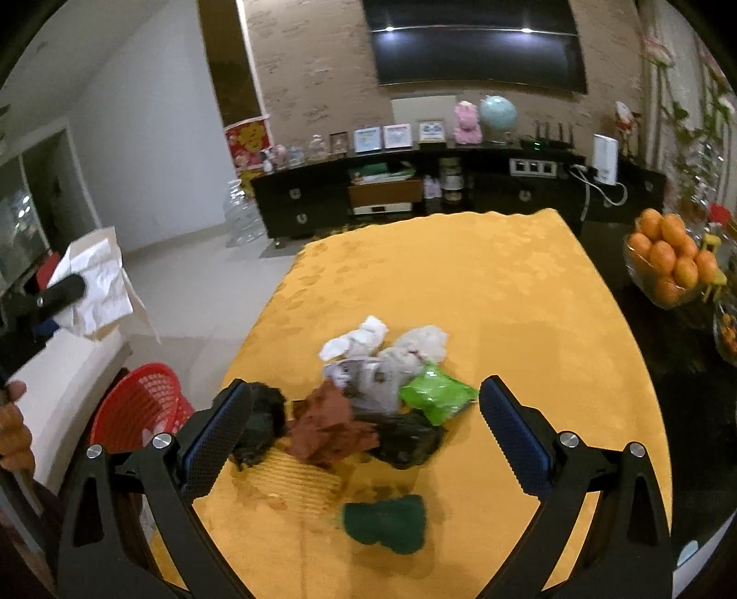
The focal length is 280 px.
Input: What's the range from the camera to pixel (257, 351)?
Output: Estimated at 13.8 inches.
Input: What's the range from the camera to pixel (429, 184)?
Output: Estimated at 54.6 inches.
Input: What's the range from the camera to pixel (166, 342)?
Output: Estimated at 42.5 inches.
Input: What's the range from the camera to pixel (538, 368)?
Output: Estimated at 10.0 inches.
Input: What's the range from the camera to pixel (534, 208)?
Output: Estimated at 43.0 inches.
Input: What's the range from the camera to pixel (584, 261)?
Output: Estimated at 14.5 inches.
